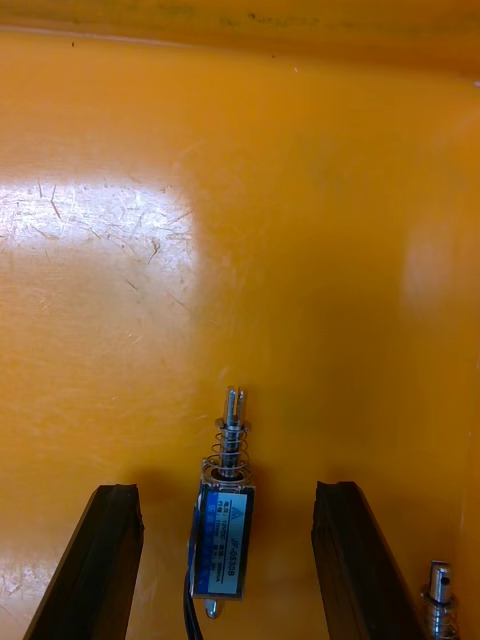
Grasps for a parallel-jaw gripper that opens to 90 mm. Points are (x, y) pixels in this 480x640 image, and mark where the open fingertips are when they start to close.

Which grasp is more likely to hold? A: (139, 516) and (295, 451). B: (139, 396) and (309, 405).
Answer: A

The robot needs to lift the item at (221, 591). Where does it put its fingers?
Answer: [[154, 477], [290, 491]]

